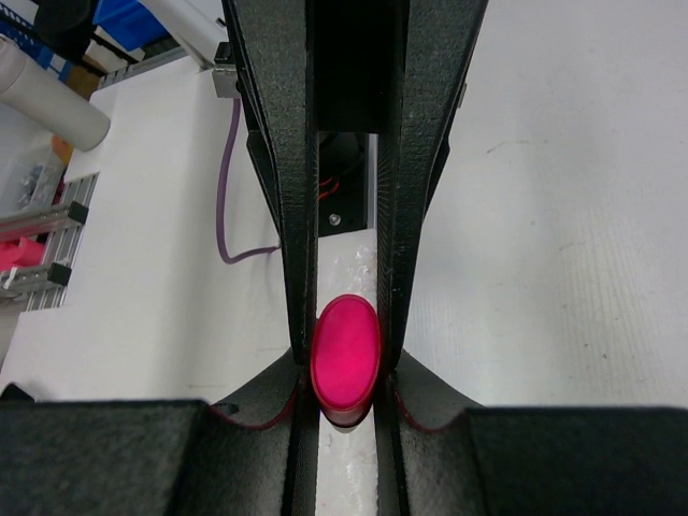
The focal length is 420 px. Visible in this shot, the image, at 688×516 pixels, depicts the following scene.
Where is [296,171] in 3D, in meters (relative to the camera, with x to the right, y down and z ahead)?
(-0.011, -0.019, 0.085)

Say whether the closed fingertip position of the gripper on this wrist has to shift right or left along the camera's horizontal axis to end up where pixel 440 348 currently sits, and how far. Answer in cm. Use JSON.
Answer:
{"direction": "right", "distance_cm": 8.3}

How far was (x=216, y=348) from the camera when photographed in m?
0.490

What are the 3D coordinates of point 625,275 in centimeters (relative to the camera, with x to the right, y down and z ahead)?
(23.2, 0.9, 35.7)

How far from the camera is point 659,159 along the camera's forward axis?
38.0 centimetres

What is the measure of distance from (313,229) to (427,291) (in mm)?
343

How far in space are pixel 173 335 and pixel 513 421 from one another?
0.551 meters

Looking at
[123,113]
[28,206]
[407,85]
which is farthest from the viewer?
[28,206]

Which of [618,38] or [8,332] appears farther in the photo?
[8,332]

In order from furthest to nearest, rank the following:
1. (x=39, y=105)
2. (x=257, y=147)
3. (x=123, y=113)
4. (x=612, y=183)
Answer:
(x=123, y=113) > (x=39, y=105) > (x=612, y=183) > (x=257, y=147)

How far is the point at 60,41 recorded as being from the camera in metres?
1.548

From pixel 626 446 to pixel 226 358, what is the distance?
19.18 inches

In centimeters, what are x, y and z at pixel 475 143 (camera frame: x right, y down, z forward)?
(13.5, -13.3, 46.1)

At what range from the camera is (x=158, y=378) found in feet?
1.671

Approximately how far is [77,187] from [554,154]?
0.758m

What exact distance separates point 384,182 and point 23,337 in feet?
2.506

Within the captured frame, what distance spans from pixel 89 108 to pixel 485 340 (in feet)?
2.517

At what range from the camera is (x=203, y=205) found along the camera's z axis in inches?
23.21

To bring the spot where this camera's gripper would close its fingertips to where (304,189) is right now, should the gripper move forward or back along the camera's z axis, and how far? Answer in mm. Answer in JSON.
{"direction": "back", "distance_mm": 64}

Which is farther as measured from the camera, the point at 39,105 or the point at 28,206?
the point at 28,206

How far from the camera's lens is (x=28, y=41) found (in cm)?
186.6

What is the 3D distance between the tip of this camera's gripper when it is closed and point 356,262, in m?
0.309

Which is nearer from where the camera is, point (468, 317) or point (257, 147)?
point (257, 147)

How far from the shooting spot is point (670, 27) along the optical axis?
421 millimetres

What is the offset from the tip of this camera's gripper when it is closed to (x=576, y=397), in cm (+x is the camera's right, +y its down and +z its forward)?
(18.3, 8.9, 18.9)

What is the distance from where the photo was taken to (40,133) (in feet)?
7.064

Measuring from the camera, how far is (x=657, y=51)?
0.417 meters
